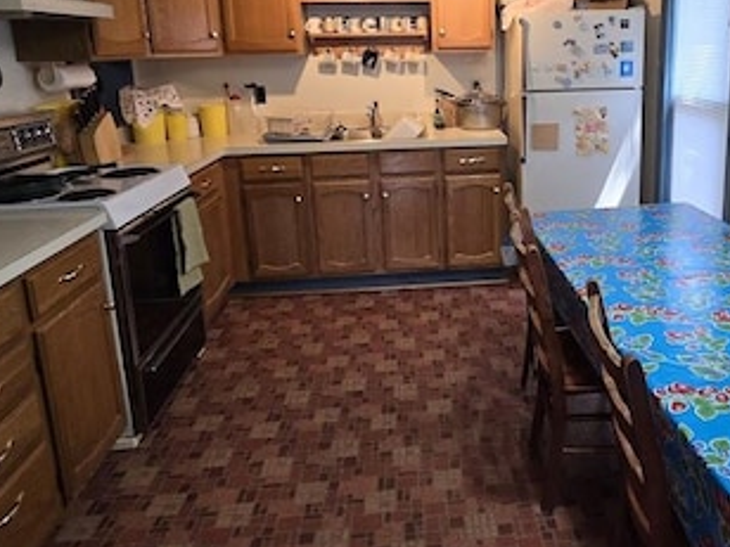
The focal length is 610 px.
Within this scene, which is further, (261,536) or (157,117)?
(157,117)

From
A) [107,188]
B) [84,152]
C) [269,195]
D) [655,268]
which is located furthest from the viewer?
[269,195]

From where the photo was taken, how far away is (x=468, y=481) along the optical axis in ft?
7.30

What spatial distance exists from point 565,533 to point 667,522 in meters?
0.84

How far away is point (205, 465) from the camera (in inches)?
99.5

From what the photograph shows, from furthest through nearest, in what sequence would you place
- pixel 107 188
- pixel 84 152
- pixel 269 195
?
pixel 269 195 > pixel 84 152 > pixel 107 188

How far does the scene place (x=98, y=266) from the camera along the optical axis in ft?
8.00

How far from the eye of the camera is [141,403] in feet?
8.82

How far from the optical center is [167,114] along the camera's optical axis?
3.91 meters

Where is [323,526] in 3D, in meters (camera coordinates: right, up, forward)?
(-0.09, -0.77, 2.15)

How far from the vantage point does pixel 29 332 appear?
6.73 feet

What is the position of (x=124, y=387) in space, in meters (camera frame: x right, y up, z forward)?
(-0.85, -0.39, 2.64)

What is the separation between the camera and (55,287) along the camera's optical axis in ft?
7.07

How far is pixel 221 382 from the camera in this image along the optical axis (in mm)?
3094

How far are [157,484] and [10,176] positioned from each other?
1350mm

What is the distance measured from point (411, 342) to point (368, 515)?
1.19m

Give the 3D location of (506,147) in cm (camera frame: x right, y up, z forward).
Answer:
(91, 81, 370)

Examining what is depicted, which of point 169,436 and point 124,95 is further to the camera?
point 124,95

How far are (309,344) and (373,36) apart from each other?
2.00 meters

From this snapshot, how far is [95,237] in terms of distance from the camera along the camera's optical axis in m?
2.41

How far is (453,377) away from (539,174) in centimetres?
140

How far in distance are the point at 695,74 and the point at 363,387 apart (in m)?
2.43
